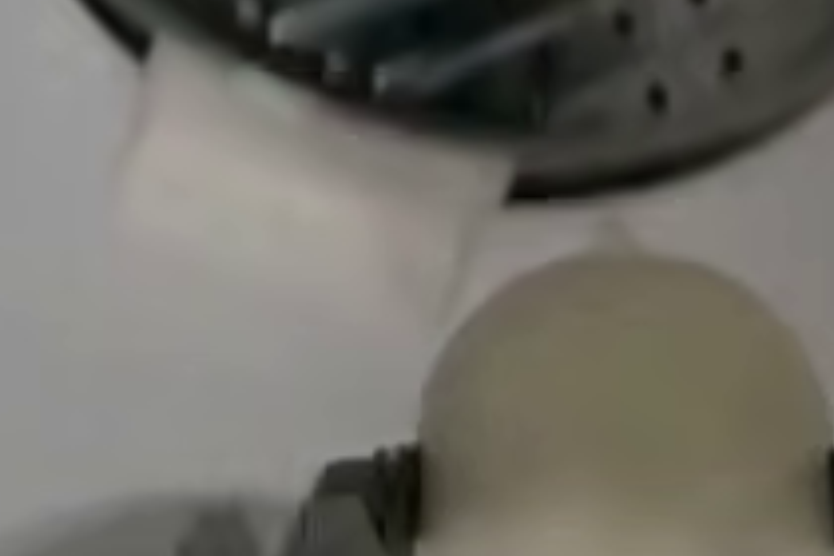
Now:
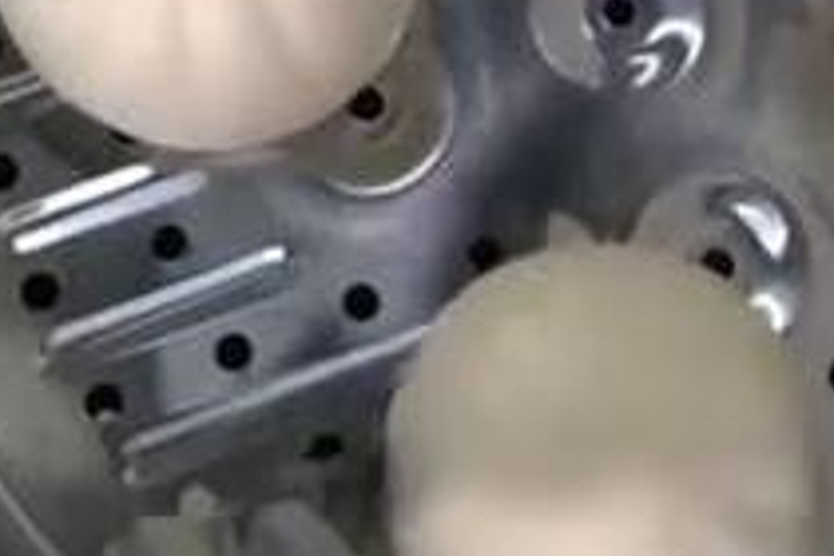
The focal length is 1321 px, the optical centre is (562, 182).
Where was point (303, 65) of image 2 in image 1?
out of view
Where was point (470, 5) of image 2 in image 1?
out of view
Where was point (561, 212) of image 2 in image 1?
out of view
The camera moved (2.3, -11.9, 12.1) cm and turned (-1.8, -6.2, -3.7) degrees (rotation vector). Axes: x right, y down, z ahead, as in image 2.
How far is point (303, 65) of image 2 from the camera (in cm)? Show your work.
Match in image 1: out of view, so can't triangulate
Estimated depth: about 21.4 cm
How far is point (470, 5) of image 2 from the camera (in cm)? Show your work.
Match in image 1: out of view, so can't triangulate
Estimated depth: about 24.7 cm
